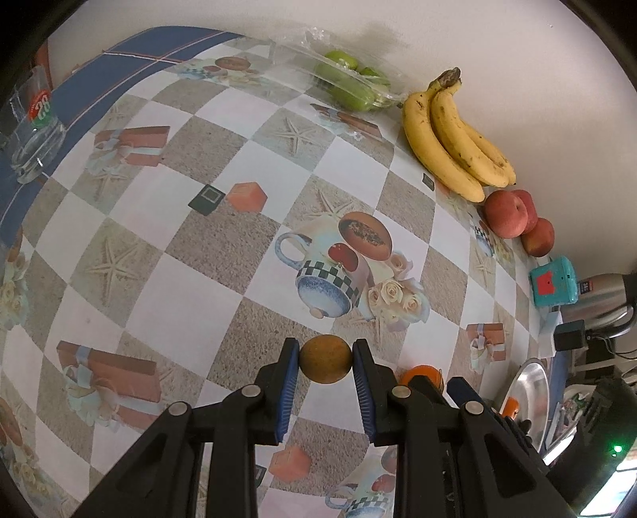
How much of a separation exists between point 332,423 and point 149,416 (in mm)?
128

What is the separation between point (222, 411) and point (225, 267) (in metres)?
0.110

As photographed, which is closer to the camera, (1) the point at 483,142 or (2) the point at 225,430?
(2) the point at 225,430

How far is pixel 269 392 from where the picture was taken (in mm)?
80

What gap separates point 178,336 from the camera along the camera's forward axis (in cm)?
13.4

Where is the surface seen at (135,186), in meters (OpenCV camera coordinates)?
(-0.148, -0.074, 0.142)

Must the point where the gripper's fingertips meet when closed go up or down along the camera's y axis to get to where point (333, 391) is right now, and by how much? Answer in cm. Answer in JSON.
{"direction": "down", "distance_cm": 4.4}

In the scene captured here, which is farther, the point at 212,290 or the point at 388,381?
the point at 212,290

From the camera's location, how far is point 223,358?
142 millimetres

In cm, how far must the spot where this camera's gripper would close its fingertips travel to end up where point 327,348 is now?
1.9

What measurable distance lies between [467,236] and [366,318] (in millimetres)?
182

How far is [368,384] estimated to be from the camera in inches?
3.29

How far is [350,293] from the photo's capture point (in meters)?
0.186

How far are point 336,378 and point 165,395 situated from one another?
11.0cm

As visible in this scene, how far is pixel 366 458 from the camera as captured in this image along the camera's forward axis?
15.5 centimetres

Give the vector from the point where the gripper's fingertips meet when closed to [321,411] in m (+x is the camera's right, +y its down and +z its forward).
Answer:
(-0.001, 0.057, 0.024)

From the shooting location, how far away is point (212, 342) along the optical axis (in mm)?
142

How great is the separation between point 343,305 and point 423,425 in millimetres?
124

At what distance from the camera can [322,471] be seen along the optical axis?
0.459 feet

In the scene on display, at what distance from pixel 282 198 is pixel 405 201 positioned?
126mm

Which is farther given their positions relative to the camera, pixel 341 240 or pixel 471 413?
pixel 341 240

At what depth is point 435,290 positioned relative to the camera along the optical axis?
8.60 inches

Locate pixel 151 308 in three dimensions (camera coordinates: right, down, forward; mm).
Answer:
(-112, 18, 131)

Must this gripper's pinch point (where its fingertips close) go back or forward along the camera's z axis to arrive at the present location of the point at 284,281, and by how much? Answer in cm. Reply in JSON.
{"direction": "forward", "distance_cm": 4.0}

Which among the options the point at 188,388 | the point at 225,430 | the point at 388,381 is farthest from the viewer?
the point at 188,388

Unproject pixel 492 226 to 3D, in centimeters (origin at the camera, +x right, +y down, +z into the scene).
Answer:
(24.7, -7.9, 28.9)

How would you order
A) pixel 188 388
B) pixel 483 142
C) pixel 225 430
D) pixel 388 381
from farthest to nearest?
1. pixel 483 142
2. pixel 188 388
3. pixel 388 381
4. pixel 225 430
